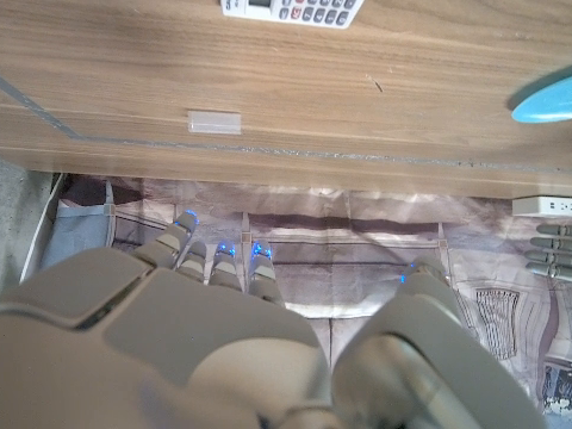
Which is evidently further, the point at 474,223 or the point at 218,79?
the point at 474,223

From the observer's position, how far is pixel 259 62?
0.23m

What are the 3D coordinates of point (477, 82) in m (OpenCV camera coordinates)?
(0.173, -0.111, 0.271)

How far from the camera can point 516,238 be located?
0.87 m

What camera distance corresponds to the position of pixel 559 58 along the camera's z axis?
0.793 feet

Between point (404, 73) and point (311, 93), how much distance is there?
3.22 inches

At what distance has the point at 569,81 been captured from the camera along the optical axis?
10.38 inches

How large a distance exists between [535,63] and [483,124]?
0.12 metres

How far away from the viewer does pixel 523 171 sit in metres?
0.57

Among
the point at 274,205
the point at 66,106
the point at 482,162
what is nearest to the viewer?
the point at 66,106

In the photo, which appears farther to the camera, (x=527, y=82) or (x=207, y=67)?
(x=527, y=82)

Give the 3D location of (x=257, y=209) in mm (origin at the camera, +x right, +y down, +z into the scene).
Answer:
(-74, -12, 671)

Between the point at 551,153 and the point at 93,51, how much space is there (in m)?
0.62

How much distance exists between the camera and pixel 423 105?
308 mm

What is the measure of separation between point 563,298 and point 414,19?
1.05 meters

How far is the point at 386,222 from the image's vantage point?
76.6 centimetres

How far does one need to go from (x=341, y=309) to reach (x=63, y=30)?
0.65 meters

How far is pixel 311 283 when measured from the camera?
0.65m

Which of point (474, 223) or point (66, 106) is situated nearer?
point (66, 106)

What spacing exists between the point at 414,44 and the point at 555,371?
1.08m

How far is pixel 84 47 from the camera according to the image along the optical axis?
0.652 feet

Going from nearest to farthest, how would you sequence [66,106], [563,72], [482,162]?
[563,72], [66,106], [482,162]

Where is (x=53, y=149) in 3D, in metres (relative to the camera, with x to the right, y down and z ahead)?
(-0.403, -0.104, 0.420)
